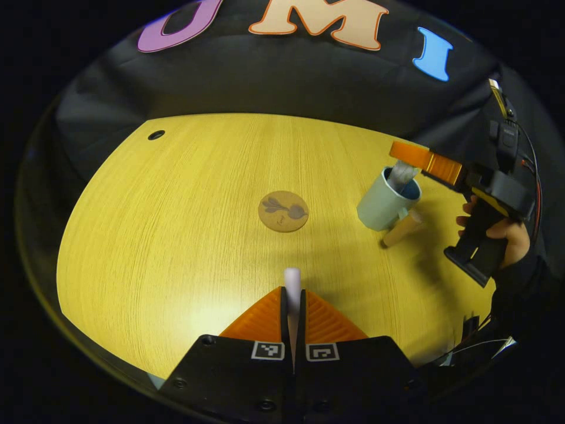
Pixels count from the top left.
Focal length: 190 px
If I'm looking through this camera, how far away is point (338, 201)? 358 mm from the camera.
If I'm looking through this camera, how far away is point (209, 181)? 351 mm from the camera.
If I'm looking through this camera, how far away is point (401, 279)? 275 mm from the camera.
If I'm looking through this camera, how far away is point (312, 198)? 352 mm from the camera.
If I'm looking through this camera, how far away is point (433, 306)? 243 mm from the camera.
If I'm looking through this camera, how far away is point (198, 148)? 401 mm from the camera.
